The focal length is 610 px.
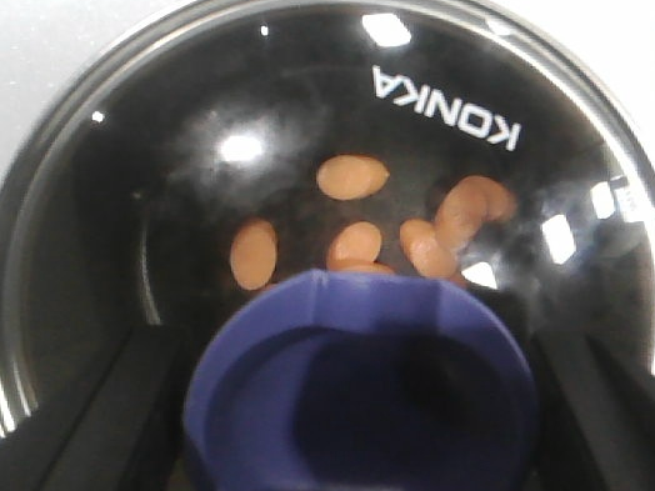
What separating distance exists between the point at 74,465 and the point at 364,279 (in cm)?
4.6

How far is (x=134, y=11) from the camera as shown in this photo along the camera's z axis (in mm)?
221

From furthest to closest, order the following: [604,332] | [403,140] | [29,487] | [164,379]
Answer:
[403,140]
[604,332]
[164,379]
[29,487]

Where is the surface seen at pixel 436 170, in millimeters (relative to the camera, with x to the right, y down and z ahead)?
(41, -28, 226)

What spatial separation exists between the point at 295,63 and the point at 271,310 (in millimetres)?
102

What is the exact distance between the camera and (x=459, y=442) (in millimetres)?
99

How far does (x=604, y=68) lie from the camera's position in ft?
0.746

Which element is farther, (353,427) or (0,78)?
(0,78)

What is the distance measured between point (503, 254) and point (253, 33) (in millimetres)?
122

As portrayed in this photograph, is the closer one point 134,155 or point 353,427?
point 353,427

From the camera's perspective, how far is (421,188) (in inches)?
9.02

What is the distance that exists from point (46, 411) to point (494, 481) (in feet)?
0.218

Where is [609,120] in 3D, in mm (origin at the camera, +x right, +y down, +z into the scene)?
(69, -31, 148)

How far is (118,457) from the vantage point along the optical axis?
0.078 metres

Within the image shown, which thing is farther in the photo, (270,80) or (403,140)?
(403,140)

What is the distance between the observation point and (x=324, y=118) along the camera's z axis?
213mm

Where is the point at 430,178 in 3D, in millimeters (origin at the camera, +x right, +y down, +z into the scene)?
(39, -25, 227)

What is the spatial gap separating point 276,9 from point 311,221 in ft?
0.323

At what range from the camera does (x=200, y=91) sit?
0.173 metres

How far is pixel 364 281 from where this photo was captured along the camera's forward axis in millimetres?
94

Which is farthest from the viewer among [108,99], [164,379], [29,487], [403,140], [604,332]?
[403,140]

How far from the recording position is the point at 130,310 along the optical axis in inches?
8.67

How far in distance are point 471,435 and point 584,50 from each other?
0.589 feet
